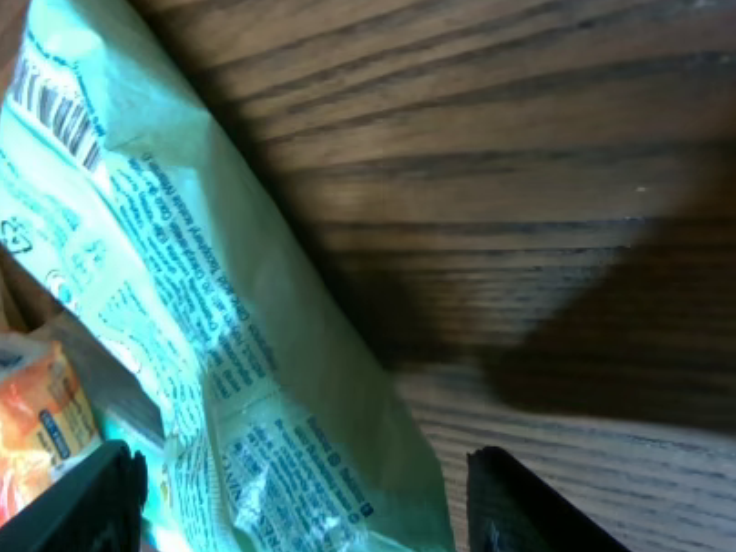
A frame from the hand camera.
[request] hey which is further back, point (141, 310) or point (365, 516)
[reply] point (141, 310)
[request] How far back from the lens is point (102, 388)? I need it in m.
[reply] about 0.154 meters
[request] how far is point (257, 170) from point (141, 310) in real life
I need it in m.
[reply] about 0.036 meters
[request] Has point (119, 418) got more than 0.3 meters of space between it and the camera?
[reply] no
